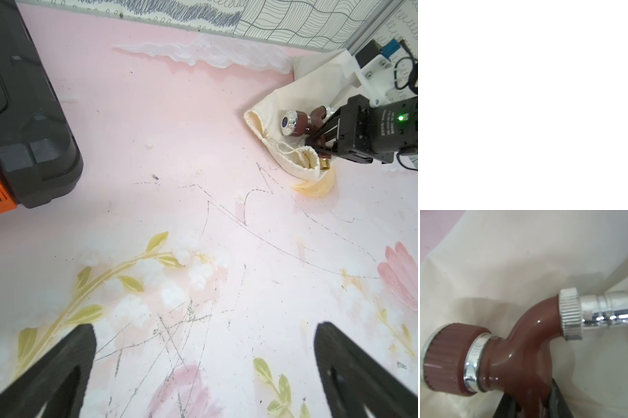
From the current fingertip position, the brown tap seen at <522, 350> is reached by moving 0.5 cm left, 3.8 cm up and 0.8 cm back.
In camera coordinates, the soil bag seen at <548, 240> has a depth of 10.5 cm.
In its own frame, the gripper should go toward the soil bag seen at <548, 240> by 1.3 cm right and 8.3 cm up.
